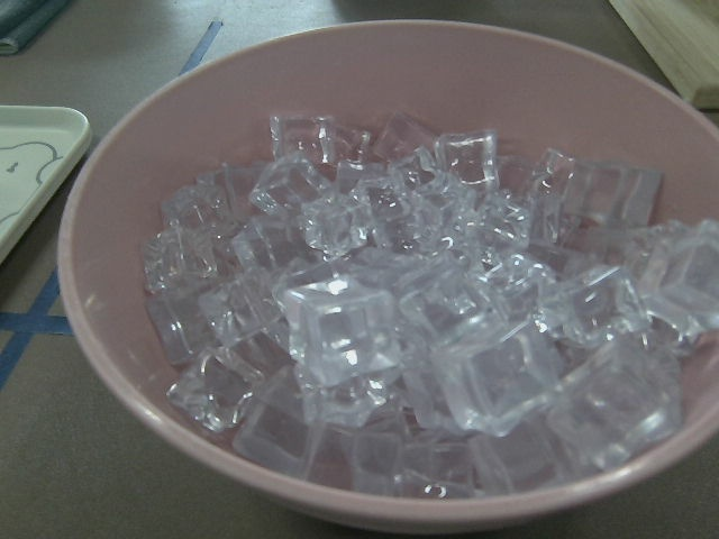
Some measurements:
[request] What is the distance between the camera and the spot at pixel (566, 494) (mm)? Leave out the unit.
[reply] 94
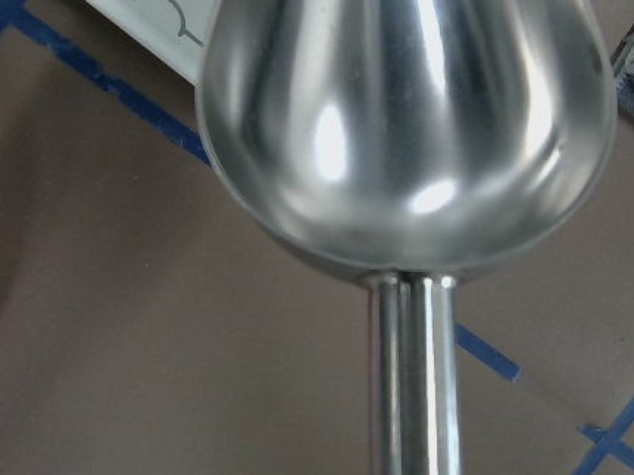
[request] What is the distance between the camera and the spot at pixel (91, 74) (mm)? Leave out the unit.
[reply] 333
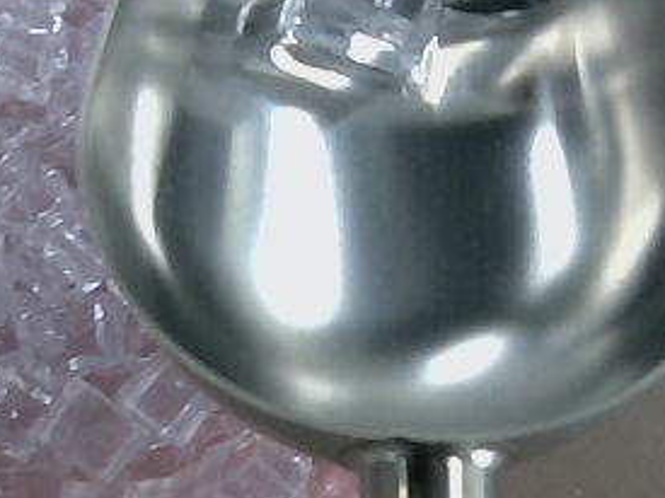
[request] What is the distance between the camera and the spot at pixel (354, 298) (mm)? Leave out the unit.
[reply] 151
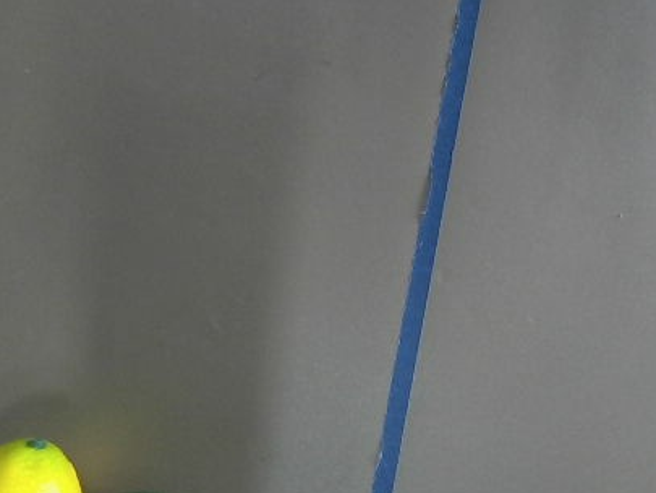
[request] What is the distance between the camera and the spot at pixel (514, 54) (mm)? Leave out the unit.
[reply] 344
